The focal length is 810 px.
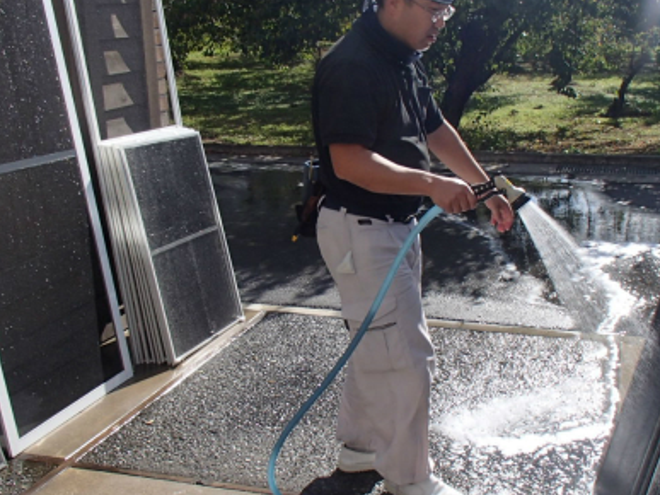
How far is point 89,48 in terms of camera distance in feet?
14.8

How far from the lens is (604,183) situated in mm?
9367

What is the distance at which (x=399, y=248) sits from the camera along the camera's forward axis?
299 centimetres

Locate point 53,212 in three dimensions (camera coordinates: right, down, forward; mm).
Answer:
(-1309, -166, 4004)

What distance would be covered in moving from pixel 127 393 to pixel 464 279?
8.86 feet

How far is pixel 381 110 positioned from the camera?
2.78m

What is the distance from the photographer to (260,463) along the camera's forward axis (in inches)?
140

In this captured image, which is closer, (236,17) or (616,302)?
(616,302)

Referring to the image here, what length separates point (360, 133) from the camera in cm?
269

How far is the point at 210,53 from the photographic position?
16107mm

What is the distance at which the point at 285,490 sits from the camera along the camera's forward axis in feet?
10.9

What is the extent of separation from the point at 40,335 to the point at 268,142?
8.74 meters

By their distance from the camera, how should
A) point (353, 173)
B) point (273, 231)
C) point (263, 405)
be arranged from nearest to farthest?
point (353, 173)
point (263, 405)
point (273, 231)

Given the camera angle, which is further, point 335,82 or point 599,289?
point 599,289

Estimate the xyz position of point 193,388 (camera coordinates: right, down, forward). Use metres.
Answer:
(-0.70, 0.73, 4.27)

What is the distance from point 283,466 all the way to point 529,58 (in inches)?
407

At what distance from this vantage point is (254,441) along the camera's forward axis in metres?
3.72

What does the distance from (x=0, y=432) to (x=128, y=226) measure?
1.17m

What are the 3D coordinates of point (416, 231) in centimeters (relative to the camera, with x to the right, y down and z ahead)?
(31, -6, 287)

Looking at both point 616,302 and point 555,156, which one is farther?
point 555,156

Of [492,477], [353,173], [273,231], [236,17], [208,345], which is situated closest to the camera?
[353,173]

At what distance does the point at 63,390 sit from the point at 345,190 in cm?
190

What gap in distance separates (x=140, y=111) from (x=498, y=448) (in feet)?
9.41
